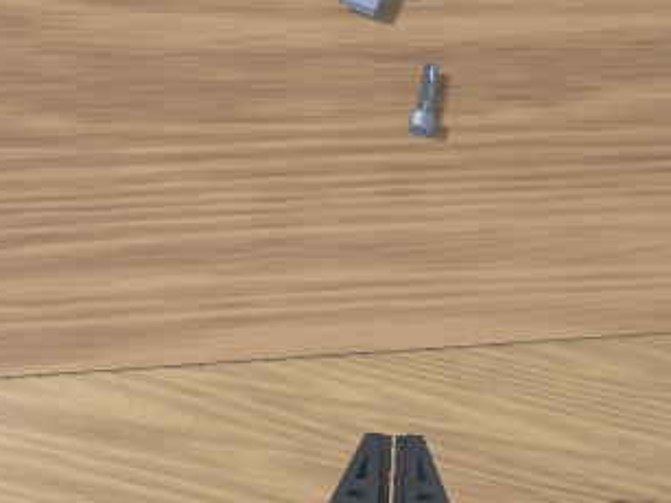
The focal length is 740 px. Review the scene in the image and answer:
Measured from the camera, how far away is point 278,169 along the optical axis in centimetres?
22.6

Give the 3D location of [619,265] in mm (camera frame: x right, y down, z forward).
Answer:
(88, 4, 219)

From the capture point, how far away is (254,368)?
209mm

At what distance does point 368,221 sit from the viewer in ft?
0.727

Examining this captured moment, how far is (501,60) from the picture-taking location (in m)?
0.240

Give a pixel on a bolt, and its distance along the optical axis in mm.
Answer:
(425,101), 228 mm

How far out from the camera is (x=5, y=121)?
0.752 ft

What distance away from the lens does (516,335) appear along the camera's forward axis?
0.212 m

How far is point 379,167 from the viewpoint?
8.95 inches

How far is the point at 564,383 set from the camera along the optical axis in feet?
0.687
